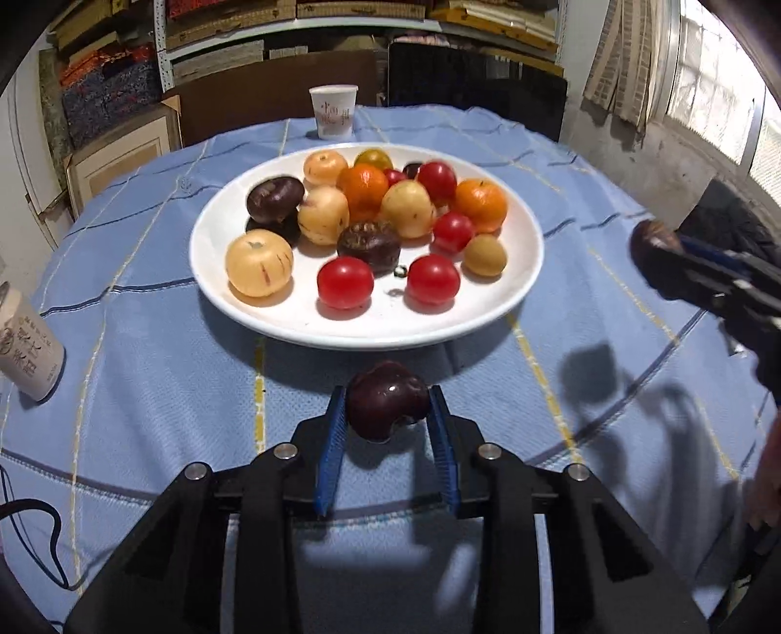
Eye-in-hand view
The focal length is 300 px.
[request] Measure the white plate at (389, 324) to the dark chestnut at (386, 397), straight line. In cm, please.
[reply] It comes to 6.5 cm.
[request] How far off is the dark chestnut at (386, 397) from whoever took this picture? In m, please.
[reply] Around 0.106 m.
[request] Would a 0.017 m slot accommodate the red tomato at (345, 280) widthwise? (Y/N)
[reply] N
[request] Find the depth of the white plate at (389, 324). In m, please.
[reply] The white plate at (389, 324) sits about 0.166 m away.
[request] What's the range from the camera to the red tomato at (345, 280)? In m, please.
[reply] About 0.155 m from the camera.
